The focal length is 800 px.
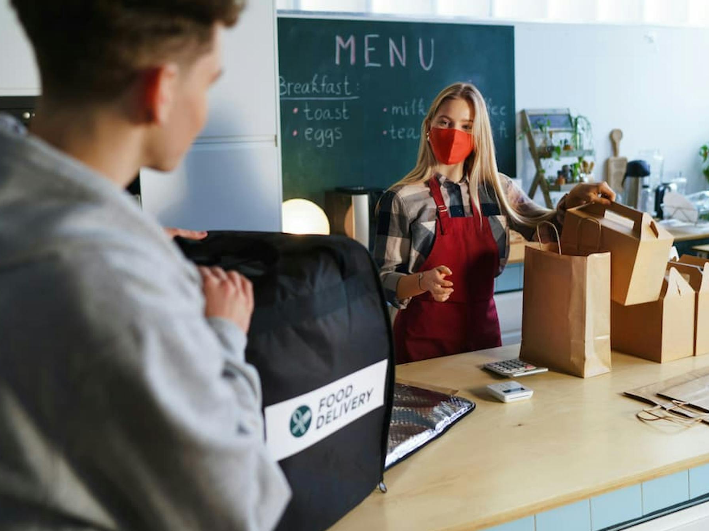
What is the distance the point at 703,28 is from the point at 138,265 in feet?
16.0

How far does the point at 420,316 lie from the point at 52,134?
1.57 meters

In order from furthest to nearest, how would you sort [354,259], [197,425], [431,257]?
[431,257] > [354,259] > [197,425]

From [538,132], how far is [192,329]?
3.68m

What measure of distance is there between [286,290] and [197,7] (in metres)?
0.40

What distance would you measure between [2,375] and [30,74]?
237 centimetres

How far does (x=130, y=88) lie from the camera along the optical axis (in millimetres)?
715

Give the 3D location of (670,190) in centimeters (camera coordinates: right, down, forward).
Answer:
(165, -39, 421)

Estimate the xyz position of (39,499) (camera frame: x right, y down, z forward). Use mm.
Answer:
(-262, 195, 663)

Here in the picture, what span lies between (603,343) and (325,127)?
7.19 feet

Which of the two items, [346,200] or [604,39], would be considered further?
[604,39]

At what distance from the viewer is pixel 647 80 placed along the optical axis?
4.61 metres

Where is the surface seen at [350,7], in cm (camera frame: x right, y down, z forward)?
(-2, -118, 365)

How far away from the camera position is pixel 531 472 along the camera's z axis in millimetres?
1259

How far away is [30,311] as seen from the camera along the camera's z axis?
630 millimetres

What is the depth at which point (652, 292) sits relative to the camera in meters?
1.74

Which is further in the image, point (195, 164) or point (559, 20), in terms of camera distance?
point (559, 20)

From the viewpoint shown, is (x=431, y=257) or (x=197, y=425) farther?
(x=431, y=257)

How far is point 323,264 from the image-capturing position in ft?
3.50

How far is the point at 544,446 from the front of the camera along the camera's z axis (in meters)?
1.35

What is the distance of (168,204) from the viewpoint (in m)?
3.01

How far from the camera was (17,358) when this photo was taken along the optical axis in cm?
64

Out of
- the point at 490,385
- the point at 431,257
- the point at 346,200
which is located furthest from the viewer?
the point at 346,200
